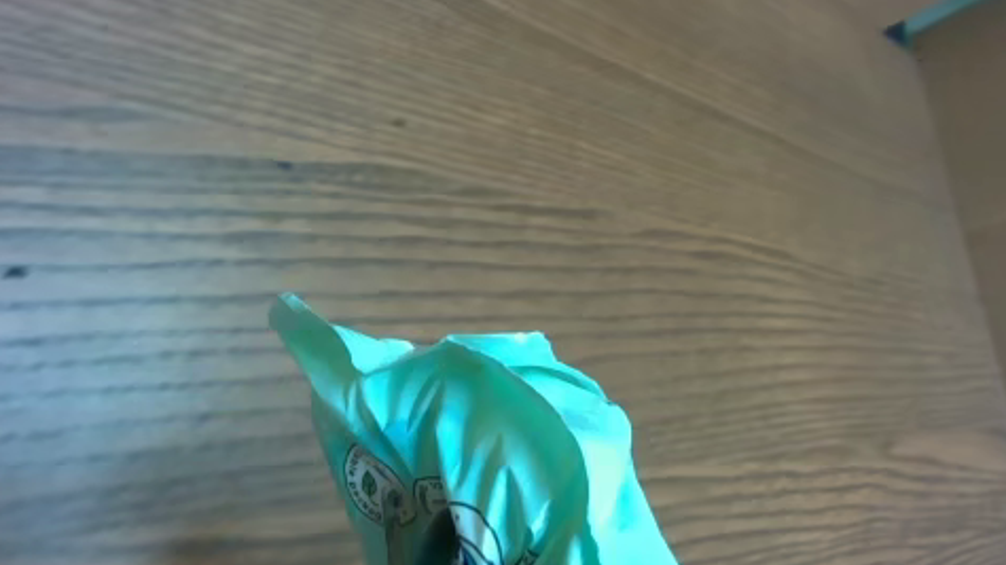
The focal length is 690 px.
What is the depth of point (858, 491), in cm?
39.9
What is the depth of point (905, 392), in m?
0.470
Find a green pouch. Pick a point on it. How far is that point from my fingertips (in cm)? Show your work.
Where the fingertips would meet: at (506, 553), depth ≈ 9.5 cm
Green pouch: at (464, 424), depth ≈ 9.0 cm
Ahead = object depth − fingertip depth = 9.0 − 9.5 = -0.5 cm
Right of the fingertips ≈ -0.5 cm
Down from the fingertips ≈ -1.9 cm
Straight-line distance = √(ahead² + right² + down²) = √((-0.5)² + (-0.5)² + (-1.9)²) = 2.0 cm
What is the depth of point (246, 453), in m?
0.200
